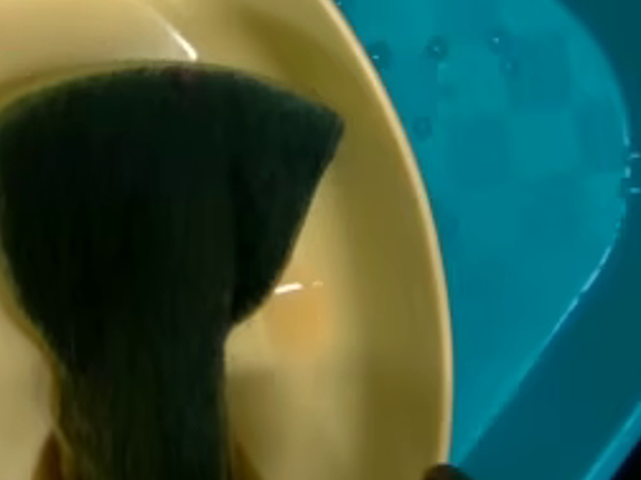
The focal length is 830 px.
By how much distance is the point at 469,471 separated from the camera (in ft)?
0.50

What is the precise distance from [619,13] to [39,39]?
0.315ft

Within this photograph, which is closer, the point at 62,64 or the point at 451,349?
the point at 62,64

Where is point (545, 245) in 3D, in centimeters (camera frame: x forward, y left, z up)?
(15.4, -3.9, -0.1)

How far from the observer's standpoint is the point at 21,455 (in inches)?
5.03

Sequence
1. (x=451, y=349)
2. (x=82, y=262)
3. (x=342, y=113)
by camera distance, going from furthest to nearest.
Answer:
(x=451, y=349) → (x=342, y=113) → (x=82, y=262)

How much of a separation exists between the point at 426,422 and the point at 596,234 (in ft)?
0.15

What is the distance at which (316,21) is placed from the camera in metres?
0.12

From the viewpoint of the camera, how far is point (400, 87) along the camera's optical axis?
141 mm

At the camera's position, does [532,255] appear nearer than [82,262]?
No

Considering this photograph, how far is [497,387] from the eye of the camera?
6.09 inches

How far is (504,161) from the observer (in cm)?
14.9

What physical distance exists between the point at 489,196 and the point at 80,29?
0.07 meters

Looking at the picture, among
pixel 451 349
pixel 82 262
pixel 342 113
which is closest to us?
pixel 82 262

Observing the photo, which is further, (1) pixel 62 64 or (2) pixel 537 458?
(2) pixel 537 458

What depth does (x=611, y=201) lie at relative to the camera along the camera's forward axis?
0.16 meters

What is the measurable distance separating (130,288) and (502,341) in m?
0.08

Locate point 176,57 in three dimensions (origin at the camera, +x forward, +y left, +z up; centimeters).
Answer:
(12.6, 2.2, 2.9)

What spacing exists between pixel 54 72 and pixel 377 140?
5.0 cm

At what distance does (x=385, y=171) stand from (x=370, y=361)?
3.3cm

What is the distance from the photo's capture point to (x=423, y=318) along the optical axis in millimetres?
137

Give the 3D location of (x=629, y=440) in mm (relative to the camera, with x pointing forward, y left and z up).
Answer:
(145, -49, -33)

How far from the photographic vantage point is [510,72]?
0.483ft
